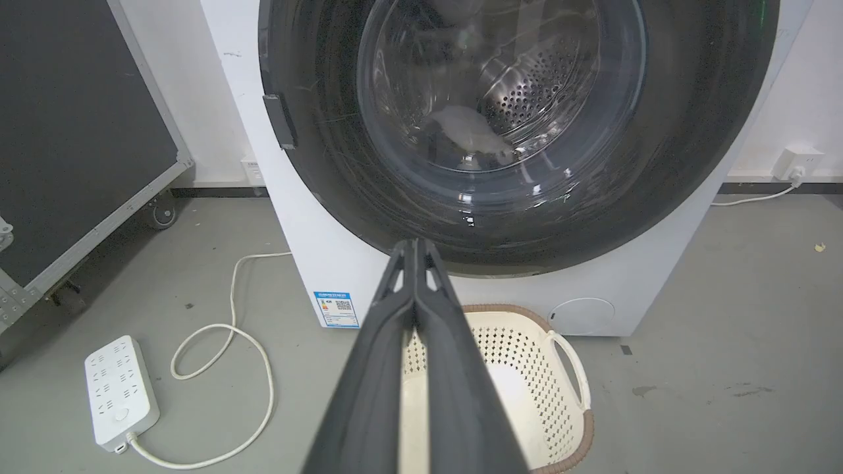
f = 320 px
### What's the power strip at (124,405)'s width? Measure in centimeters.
Roughly 11.0 cm

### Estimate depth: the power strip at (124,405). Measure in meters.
Roughly 0.559 m

